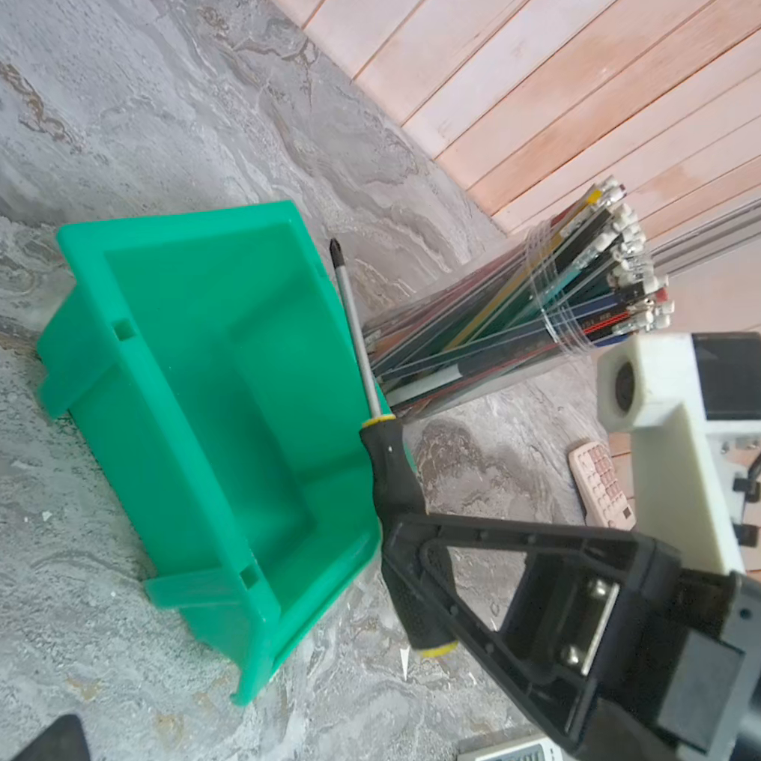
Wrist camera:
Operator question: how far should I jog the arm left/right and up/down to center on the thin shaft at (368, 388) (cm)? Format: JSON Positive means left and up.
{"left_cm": -1.2, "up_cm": 0.4}

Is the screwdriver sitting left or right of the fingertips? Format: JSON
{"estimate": "right"}

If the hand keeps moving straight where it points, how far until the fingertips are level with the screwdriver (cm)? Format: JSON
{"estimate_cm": 9.2}

